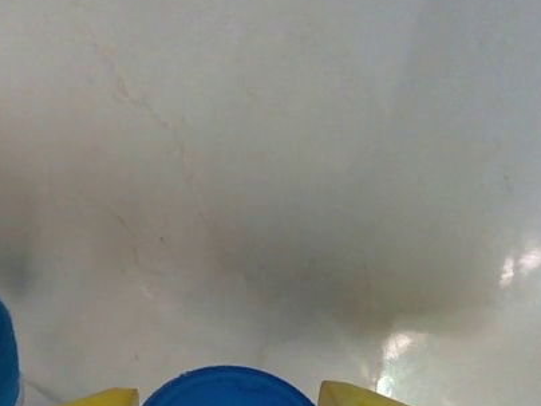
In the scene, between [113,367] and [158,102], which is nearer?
[158,102]

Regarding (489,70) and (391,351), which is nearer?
(489,70)

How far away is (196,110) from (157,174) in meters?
0.015

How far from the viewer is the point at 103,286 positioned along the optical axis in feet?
0.358

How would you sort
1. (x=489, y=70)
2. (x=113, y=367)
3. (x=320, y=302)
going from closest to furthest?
(x=489, y=70)
(x=320, y=302)
(x=113, y=367)

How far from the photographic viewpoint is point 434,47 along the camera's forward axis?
0.234 feet

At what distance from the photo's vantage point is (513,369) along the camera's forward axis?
9.3 centimetres

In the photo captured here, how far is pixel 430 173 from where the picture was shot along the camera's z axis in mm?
80

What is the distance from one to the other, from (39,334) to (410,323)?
3.43 inches

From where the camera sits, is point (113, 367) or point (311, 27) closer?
point (311, 27)

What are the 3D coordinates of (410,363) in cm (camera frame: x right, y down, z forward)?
(2.6, 3.0, 9.8)

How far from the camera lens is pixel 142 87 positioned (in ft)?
0.276

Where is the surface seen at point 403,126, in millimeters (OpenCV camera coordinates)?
(19, -11, 77)

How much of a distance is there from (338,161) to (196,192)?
25mm

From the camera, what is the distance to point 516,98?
0.236 feet

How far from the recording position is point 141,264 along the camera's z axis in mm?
103

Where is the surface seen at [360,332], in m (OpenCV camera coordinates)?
(0.016, 0.024, 0.098)

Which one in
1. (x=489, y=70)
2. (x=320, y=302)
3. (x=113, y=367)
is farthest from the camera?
(x=113, y=367)

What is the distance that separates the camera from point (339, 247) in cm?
9.0

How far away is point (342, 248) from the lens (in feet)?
0.295

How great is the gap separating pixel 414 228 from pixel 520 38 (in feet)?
0.100

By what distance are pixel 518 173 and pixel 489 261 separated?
15 millimetres
